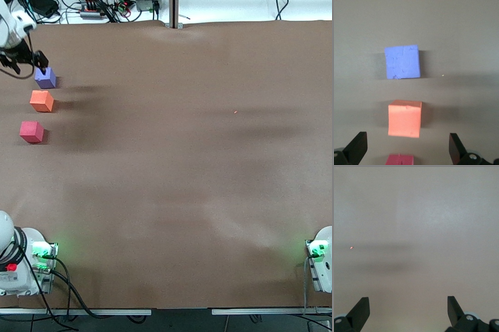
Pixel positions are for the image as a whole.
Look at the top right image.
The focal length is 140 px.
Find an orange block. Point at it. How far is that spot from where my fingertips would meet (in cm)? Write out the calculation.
Where the fingertips would meet: pixel (408, 140), depth ~ 16.4 cm
Orange block: pixel (405, 118), depth ~ 26.7 cm
Ahead = object depth - fingertip depth = 26.7 - 16.4 = 10.3 cm
Right of the fingertips ~ -1.3 cm
Down from the fingertips ~ -0.4 cm
Distance = sqrt(ahead**2 + right**2 + down**2) = sqrt(10.3**2 + (-1.3)**2 + (-0.4)**2) = 10.4 cm
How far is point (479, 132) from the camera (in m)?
0.324
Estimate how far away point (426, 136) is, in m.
0.332
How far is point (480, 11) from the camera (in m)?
0.292
